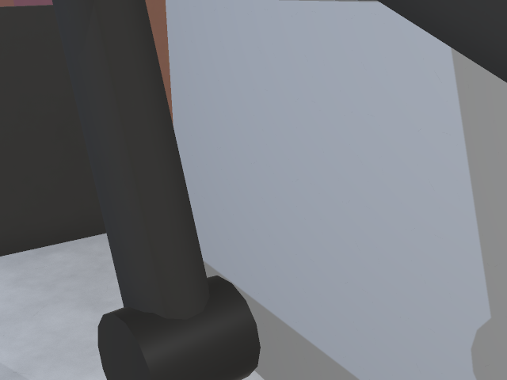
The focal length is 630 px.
what depth is the spot at (146, 295) at
Report lengths in cm. approximately 35 cm
distance camera the spot at (113, 374)
Report lengths in cm. approximately 37 cm
Say how far the spot at (146, 295) is from the spot at (436, 122). Report lengths in cm. approximately 25 cm
